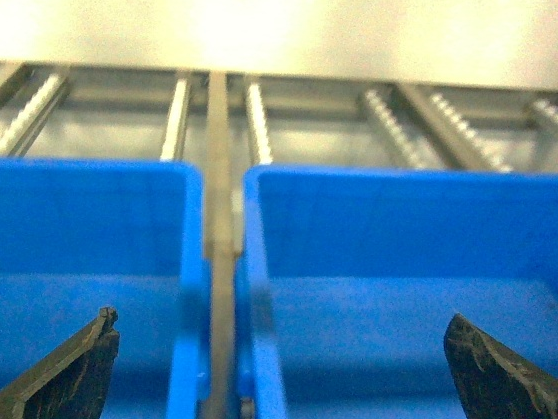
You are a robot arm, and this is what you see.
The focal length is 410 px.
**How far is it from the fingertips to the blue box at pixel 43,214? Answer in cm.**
Estimated at 37.4cm.

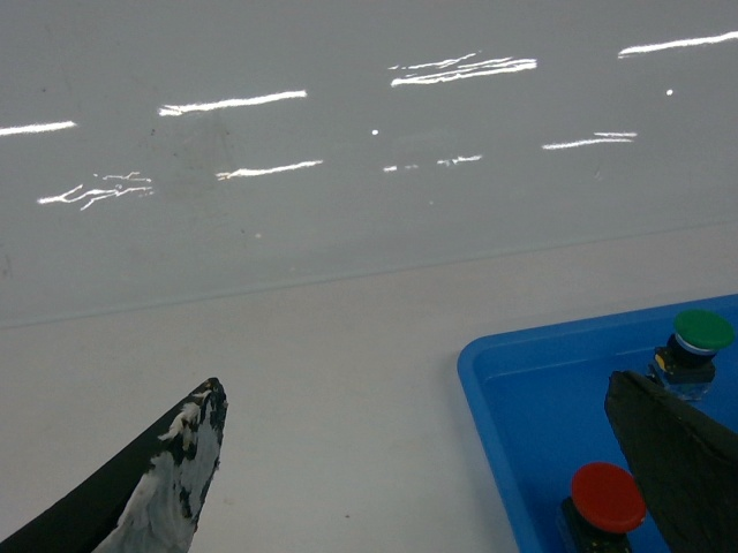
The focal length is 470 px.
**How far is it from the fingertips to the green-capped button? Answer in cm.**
Estimated at 32.8cm.

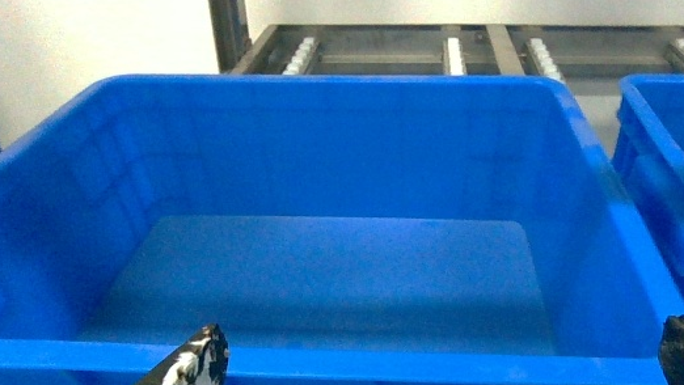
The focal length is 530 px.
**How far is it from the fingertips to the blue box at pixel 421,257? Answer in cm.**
Estimated at 41.6cm.

